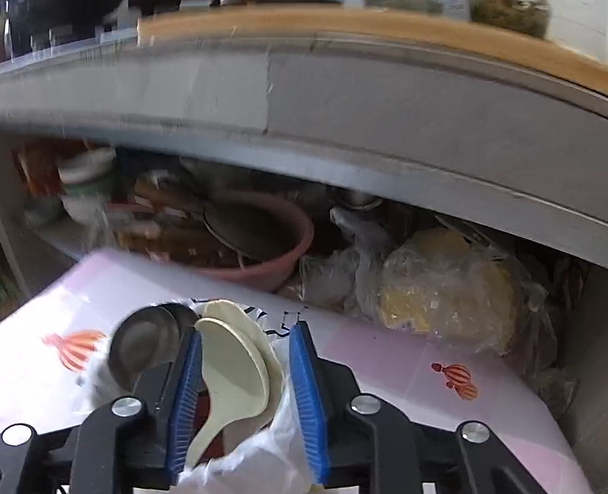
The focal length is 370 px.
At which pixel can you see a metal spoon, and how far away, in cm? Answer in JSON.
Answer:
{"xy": [145, 349], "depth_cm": 16.8}

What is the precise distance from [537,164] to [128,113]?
12.19 inches

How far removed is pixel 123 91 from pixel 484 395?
0.46 meters

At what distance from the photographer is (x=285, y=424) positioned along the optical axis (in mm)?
142

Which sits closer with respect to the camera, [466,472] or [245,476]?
[466,472]

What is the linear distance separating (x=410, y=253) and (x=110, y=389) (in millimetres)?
358

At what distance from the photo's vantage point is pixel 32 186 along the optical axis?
82.5 centimetres

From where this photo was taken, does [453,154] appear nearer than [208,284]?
Yes

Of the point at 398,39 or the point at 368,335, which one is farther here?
the point at 368,335

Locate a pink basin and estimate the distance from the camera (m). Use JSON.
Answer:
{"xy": [265, 253], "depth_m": 0.572}

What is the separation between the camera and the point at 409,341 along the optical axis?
1.293ft

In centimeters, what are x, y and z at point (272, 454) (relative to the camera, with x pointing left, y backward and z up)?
(1.0, -13.1, -8.3)

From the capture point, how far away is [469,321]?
385mm

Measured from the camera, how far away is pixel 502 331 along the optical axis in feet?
1.24

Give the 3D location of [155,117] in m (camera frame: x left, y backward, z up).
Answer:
(0.118, -0.272, 0.107)

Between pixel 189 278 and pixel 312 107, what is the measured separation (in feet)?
1.03

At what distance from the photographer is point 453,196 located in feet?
0.79

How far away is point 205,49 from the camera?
225mm

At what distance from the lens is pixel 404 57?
0.581ft
